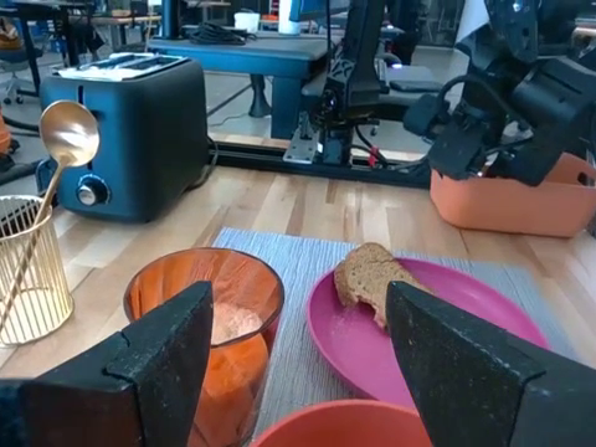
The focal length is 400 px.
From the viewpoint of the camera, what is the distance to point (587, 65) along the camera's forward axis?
579 millimetres

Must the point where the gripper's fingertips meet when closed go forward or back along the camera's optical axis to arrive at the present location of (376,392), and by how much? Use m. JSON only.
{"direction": "forward", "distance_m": 0.194}

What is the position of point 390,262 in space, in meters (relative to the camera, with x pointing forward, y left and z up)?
(0.411, -0.091, -0.039)

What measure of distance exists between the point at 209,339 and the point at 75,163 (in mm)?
279

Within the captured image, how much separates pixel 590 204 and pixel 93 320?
0.573 metres

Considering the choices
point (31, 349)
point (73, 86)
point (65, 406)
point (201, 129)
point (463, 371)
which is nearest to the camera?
point (65, 406)

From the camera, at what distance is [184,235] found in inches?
19.01

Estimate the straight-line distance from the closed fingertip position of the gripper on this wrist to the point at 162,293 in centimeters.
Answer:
16.2

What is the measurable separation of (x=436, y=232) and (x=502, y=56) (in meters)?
0.219

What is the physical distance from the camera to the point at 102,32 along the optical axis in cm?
432.6

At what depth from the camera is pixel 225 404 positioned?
21.7 cm

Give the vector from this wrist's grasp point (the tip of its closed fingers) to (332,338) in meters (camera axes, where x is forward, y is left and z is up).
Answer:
(0.239, -0.028, -0.079)

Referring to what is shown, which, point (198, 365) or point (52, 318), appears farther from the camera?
point (52, 318)

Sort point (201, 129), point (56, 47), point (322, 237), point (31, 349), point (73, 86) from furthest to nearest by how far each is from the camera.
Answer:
point (56, 47) > point (201, 129) > point (322, 237) > point (73, 86) > point (31, 349)

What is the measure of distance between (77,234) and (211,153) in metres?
0.279

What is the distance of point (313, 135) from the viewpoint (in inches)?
30.98

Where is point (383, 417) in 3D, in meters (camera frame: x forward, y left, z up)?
(0.217, -0.045, -0.103)

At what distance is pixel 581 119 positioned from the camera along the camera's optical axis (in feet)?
1.310

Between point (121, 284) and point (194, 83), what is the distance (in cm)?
31.0

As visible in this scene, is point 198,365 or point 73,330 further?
point 73,330

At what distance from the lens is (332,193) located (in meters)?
0.624

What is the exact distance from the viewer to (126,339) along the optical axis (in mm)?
68

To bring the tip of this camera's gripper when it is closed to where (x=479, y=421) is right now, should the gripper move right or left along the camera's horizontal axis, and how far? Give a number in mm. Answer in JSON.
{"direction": "right", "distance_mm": 30}

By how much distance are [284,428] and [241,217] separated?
0.357 meters

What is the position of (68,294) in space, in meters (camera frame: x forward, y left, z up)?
(0.358, 0.215, -0.067)

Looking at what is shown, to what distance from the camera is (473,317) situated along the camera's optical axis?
0.279 ft

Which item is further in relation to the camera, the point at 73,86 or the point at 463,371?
the point at 73,86
